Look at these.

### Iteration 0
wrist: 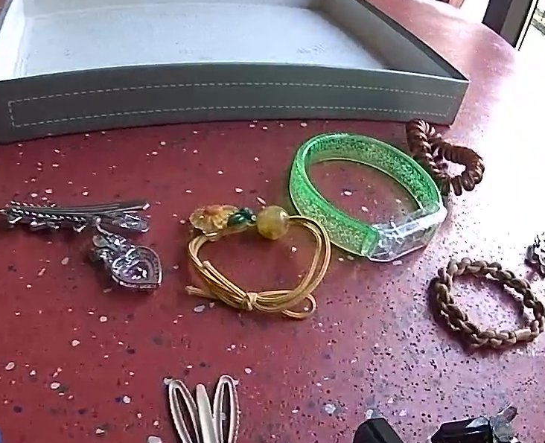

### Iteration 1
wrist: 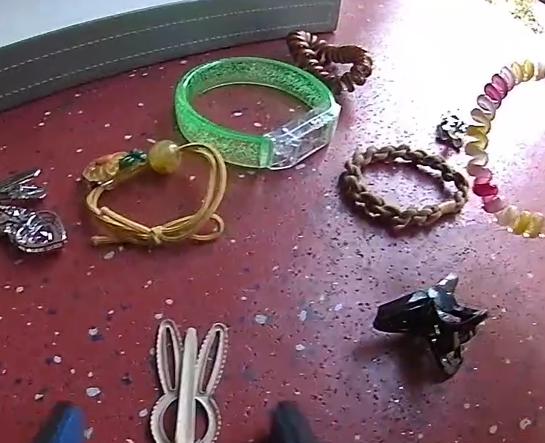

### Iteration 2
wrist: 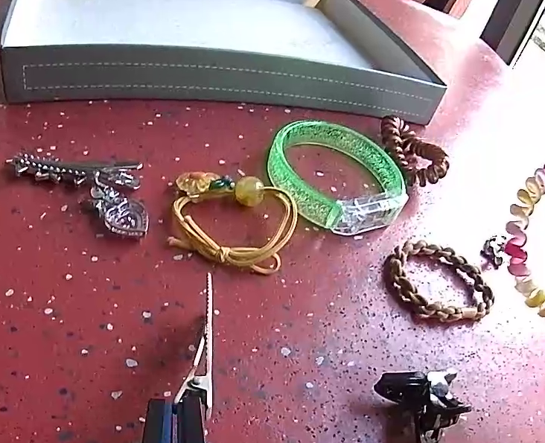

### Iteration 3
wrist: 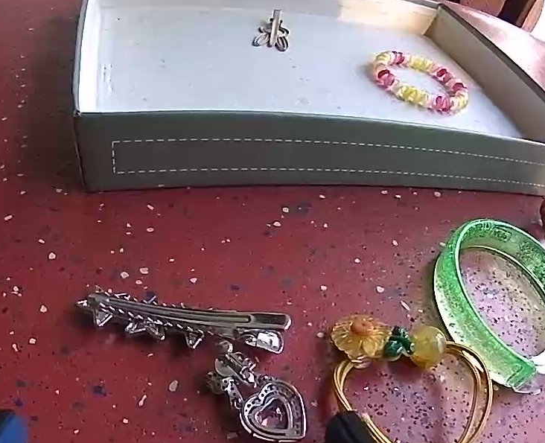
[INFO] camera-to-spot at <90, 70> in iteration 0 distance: 19.6 cm
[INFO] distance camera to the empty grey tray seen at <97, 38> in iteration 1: 20.9 cm
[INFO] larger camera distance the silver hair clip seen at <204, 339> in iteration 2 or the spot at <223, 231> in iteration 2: the spot at <223, 231> in iteration 2
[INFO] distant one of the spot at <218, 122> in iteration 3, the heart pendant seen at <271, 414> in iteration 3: the spot at <218, 122> in iteration 3
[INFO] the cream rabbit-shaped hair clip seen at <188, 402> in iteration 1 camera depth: 12.1 cm
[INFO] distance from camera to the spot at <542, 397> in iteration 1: 14.5 cm
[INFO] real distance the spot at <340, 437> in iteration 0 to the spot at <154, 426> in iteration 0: 6.0 cm
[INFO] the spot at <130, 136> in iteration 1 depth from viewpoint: 20.0 cm
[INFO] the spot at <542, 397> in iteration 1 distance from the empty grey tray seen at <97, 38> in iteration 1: 25.4 cm
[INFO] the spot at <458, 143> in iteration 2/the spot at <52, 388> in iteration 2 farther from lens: the spot at <458, 143> in iteration 2
